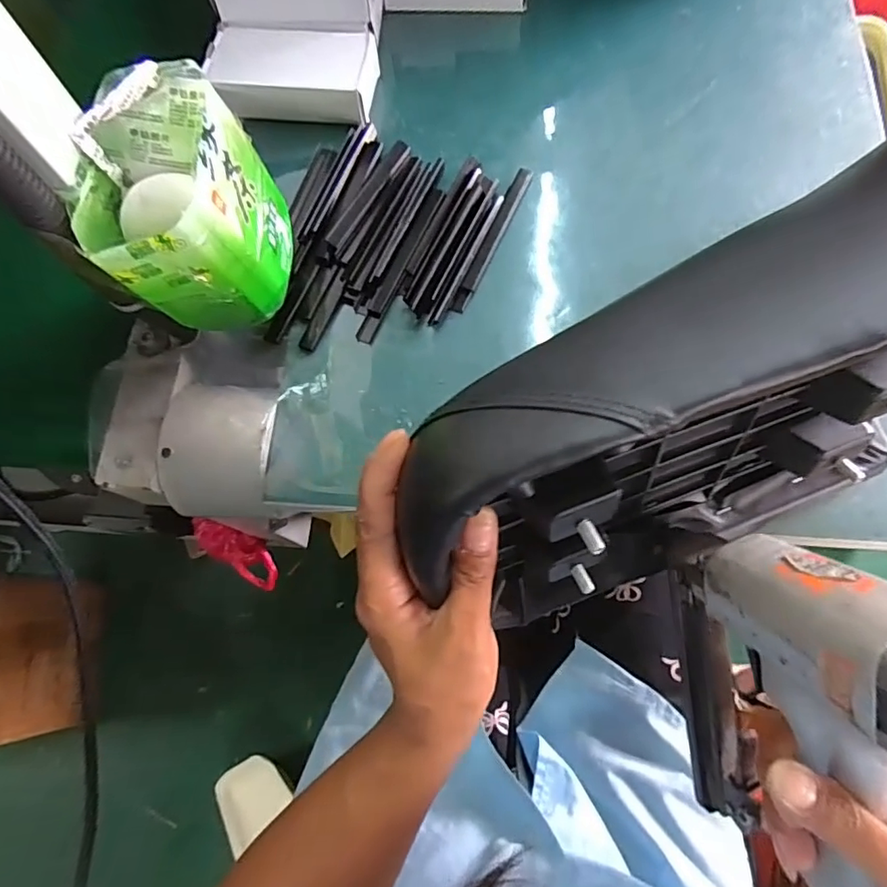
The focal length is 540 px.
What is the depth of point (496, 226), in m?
0.39
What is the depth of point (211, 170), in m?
0.26
